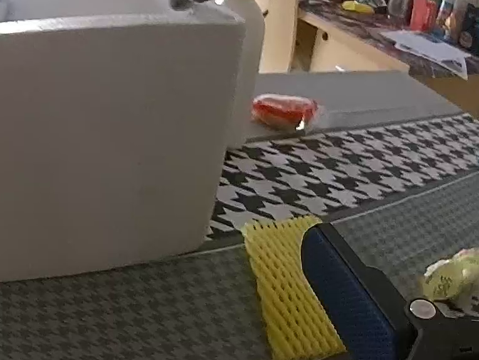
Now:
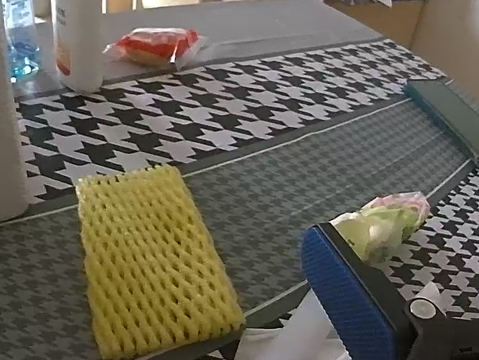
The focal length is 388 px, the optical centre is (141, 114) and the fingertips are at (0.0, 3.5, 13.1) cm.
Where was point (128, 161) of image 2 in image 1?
[276, 211]
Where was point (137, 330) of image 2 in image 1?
[306, 340]
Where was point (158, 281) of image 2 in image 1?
[316, 303]
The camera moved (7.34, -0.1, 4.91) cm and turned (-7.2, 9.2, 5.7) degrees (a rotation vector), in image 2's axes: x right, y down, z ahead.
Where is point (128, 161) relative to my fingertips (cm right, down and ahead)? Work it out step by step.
Same point in image 1: (276, 211)
Lens distortion: too large to triangulate
Depth by eye ≈ 26.1 cm
Right of the camera = (x - centre x) × depth / focal length = (128 - 141) × 26.1 / 388 = -0.9 cm
Down from the camera = (y - centre y) × depth / focal length = (161 - 114) × 26.1 / 388 = 3.2 cm
From the fingertips = (right, down, depth) - fingertips = (-0.9, 3.2, 26.1) - (0.0, 3.5, 13.1) = (-0.9, -0.3, 13.0) cm
Between the fingers? no
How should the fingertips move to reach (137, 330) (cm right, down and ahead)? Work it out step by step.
Same point in image 1: (306, 340)
Lens distortion: too large to triangulate
Depth by eye ≈ 15.1 cm
Right of the camera ≈ -0.2 cm
Down from the camera ≈ 9.5 cm
From the fingertips = (right, down, depth) - fingertips = (-0.2, 9.5, 15.1) - (0.0, 3.5, 13.1) = (-0.2, 6.0, 2.0) cm
Between the fingers? no
